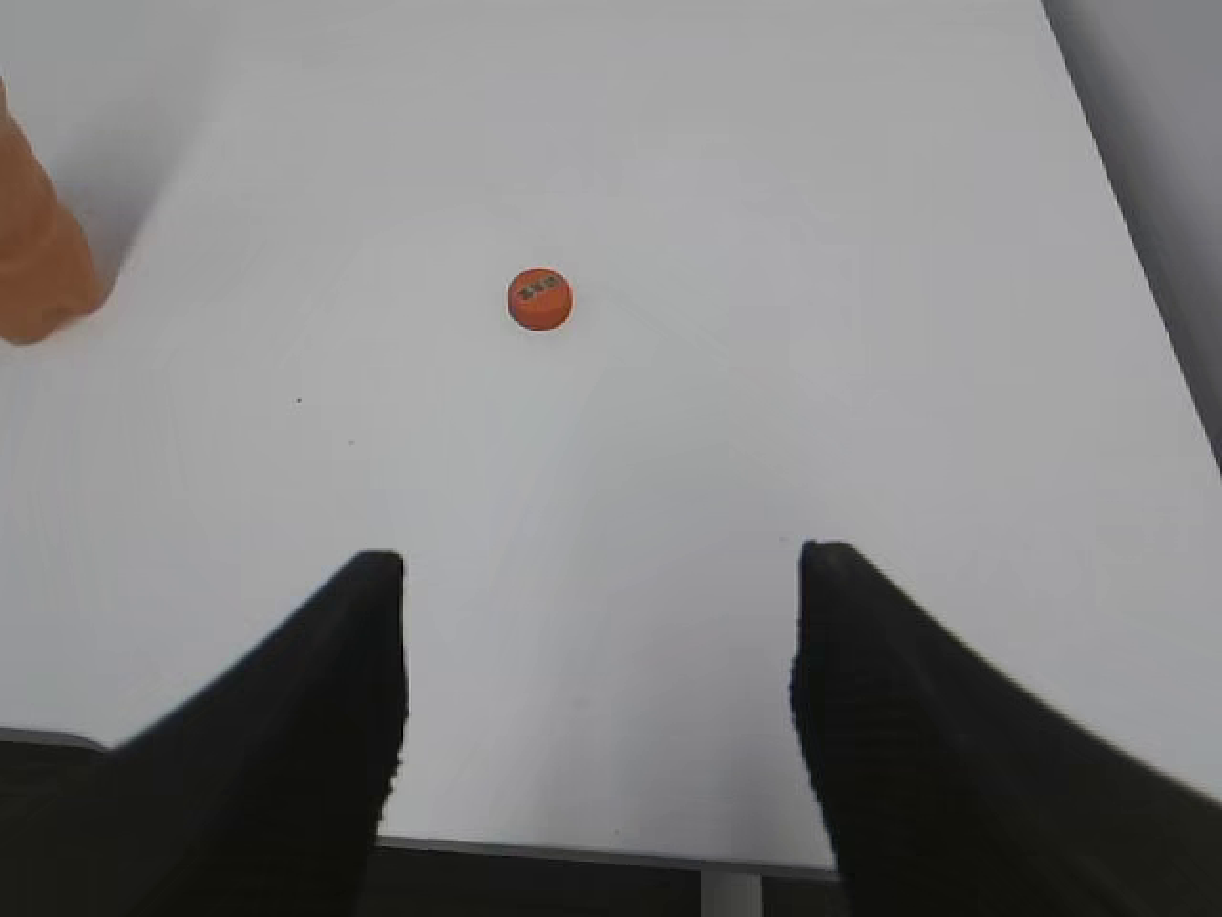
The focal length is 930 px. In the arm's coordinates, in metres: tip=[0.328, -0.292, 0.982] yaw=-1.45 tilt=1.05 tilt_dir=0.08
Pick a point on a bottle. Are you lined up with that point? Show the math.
Bottle: at (48, 277)
Where the gripper would land if lowered vertically: (548, 902)
Error right in the picture ≈ -0.215 m
Error up in the picture ≈ 0.236 m
Picture right, in the arm's axes = (cos(yaw), sin(yaw)) = (cos(-1.45), sin(-1.45)) = (0.121, -0.993)
Picture up, in the arm's axes = (-sin(yaw), cos(yaw)) = (0.993, 0.121)
Move = error right · picture right + error up · picture up = -0.215 · (0.121, -0.993) + 0.236 · (0.993, 0.121) = (0.208, 0.242) m
New position = tip + move = (0.328, -0.292) + (0.208, 0.242) = (0.536, -0.050) m
Length of the move = √(0.208² + 0.242²) = 0.319 m
Lined up (within 0.02 m)? 0.319 ≥ 0.02, so no
